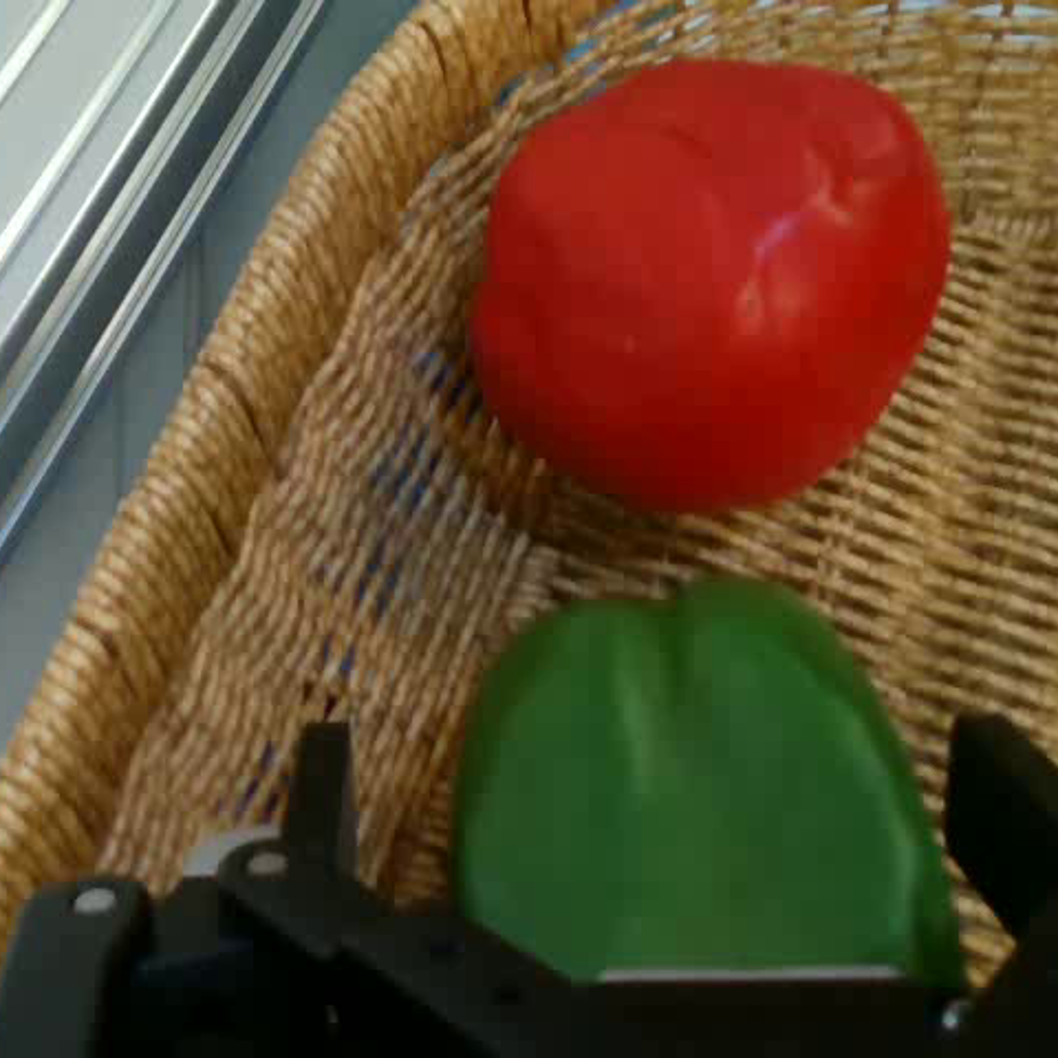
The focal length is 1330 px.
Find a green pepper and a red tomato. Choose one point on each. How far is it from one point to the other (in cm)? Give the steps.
Green pepper: pixel (693, 796), depth ~ 16.9 cm
Red tomato: pixel (708, 274), depth ~ 19.8 cm
Offset in the image plane ~ 7.2 cm
Depth offset = 19.8 - 16.9 = 2.9 cm
Straight-line distance = sqrt(offset in the image plane**2 + depth offset**2) = sqrt(7.2**2 + 2.9**2) = 7.8 cm
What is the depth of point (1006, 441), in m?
0.251
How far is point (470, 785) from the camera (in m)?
0.181
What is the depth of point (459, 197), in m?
0.238
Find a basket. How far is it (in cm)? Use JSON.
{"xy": [199, 640], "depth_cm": 20.5}
